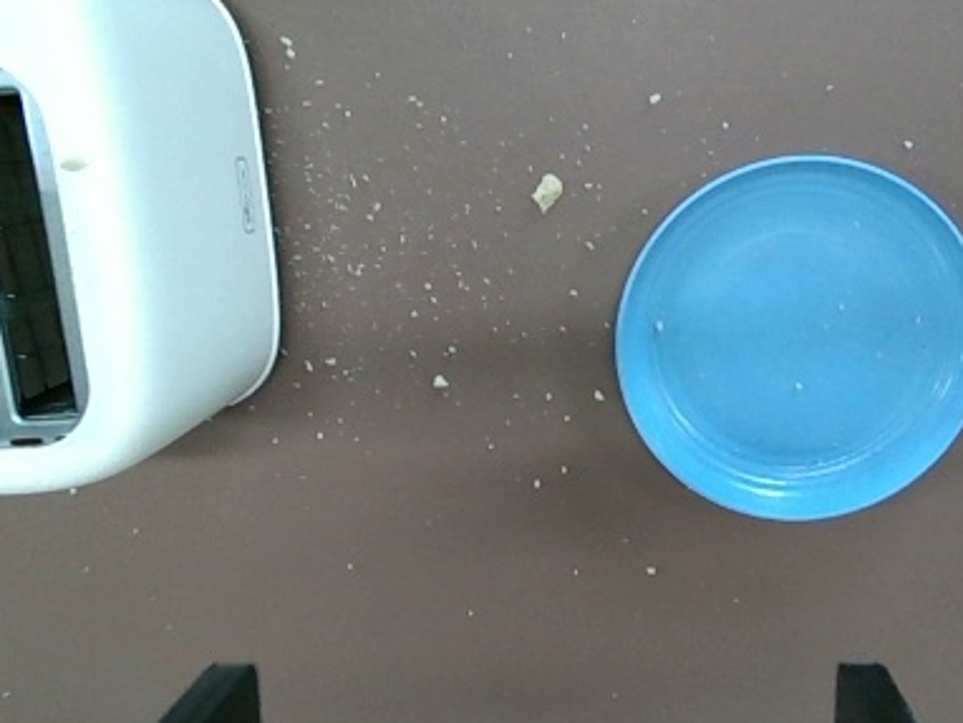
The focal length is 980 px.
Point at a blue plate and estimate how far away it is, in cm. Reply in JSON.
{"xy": [802, 323], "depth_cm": 53.1}
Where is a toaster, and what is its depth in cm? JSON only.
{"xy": [69, 84], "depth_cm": 35.9}
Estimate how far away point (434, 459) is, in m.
0.555
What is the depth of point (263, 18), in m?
0.508
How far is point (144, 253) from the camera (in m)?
0.384
